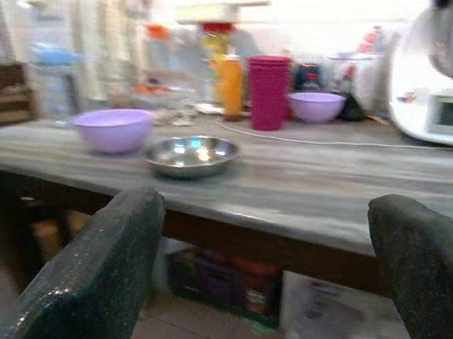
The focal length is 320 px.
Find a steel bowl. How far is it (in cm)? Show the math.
Pixel: (190, 157)
Edges: (146, 157), (237, 157)
Size in pixels = 237 − 146 = 91 px
Real size ≈ 13.0 cm
Distance from the camera = focal length × real size / size in pixels = 320 × 13.0 / 91 = 45.7 cm
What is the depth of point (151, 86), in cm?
89.8
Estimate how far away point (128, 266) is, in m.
0.071
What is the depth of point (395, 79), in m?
0.609
